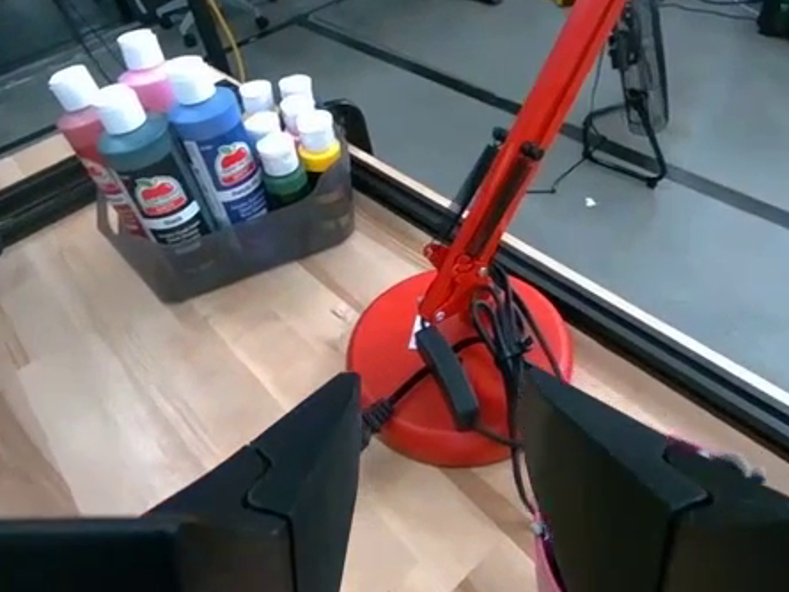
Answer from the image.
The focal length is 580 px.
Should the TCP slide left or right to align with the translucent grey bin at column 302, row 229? left
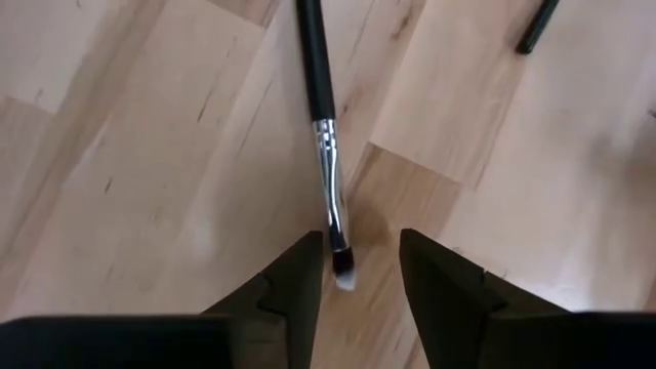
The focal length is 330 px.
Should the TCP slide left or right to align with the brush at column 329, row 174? left
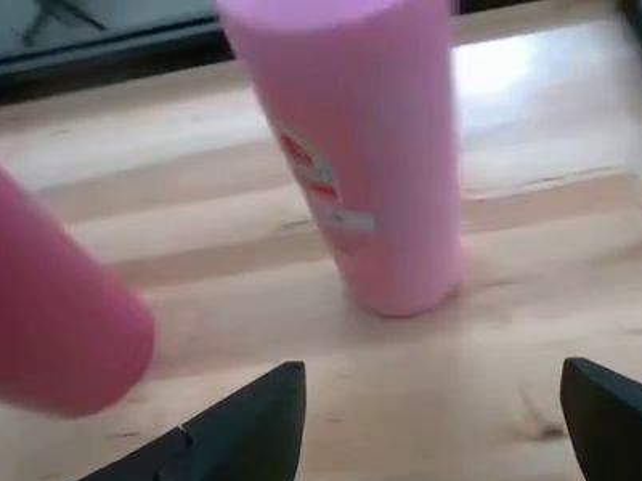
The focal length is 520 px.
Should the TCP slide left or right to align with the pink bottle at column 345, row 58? left
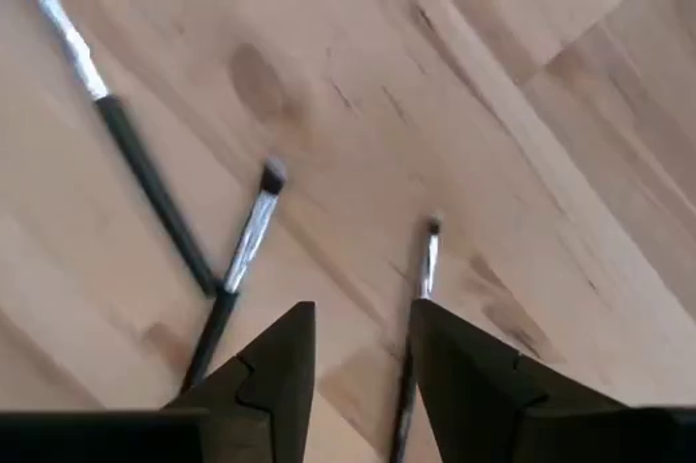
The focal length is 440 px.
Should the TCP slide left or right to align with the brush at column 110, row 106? left
